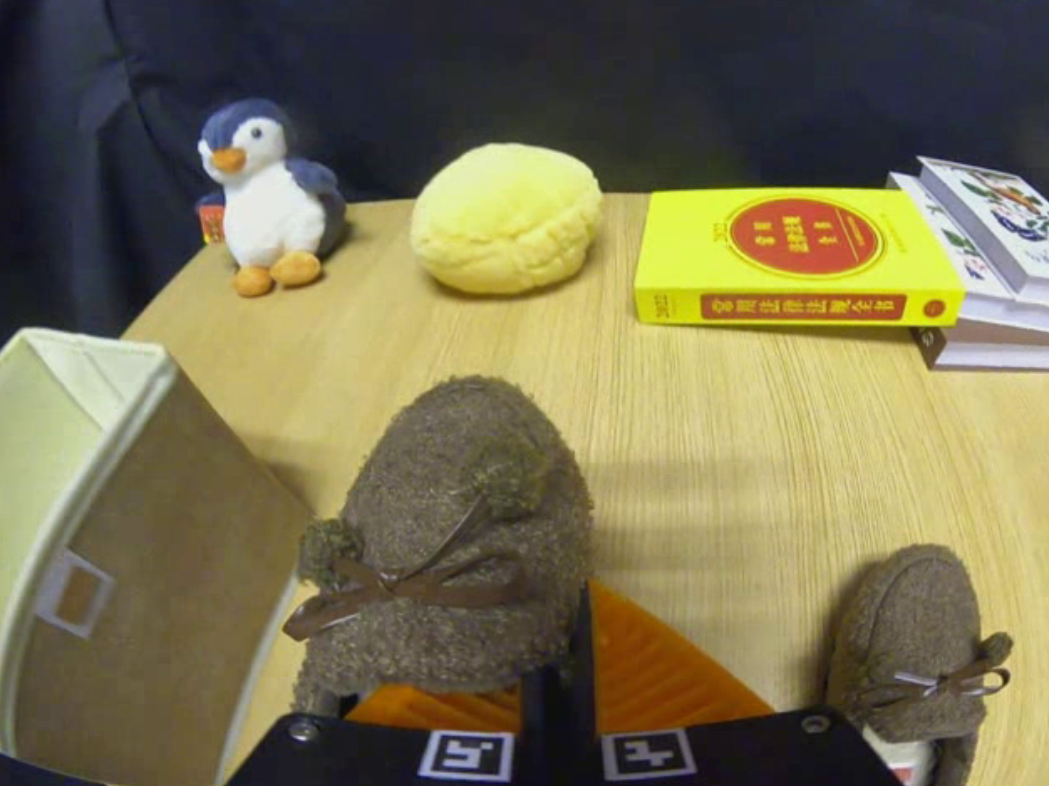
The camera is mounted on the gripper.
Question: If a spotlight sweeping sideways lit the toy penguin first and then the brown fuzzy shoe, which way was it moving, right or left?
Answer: right

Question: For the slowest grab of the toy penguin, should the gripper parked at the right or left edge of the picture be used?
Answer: right

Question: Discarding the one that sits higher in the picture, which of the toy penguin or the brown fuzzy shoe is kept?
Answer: the brown fuzzy shoe

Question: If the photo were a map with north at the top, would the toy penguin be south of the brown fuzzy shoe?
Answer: no

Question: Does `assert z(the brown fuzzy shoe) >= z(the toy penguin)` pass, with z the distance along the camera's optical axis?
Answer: no

